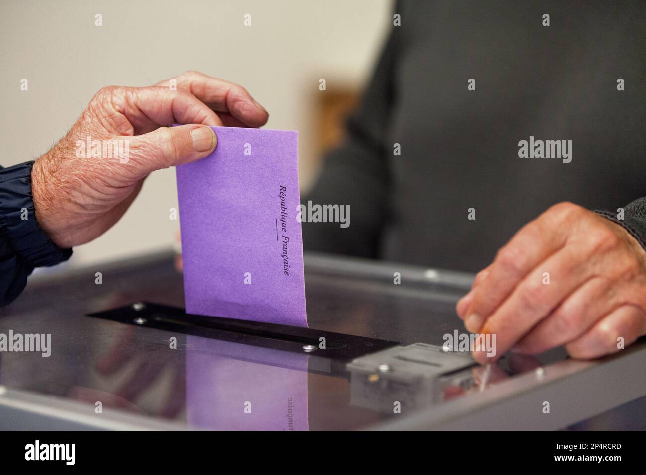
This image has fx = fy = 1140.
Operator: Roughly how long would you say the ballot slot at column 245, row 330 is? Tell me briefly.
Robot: About 24.2 centimeters, I think.
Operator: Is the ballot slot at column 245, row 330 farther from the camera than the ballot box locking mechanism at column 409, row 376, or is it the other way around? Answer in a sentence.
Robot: The ballot slot, it's more distant.
